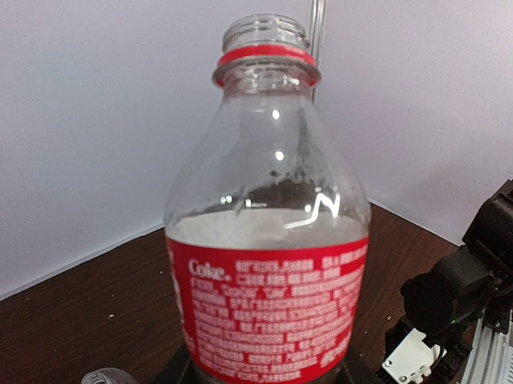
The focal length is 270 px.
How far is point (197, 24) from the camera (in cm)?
51.1
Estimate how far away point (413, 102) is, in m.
0.642
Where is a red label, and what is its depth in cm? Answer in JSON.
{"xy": [268, 315], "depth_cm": 4.8}
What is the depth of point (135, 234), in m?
0.601
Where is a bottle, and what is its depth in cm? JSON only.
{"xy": [268, 218], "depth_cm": 4.9}
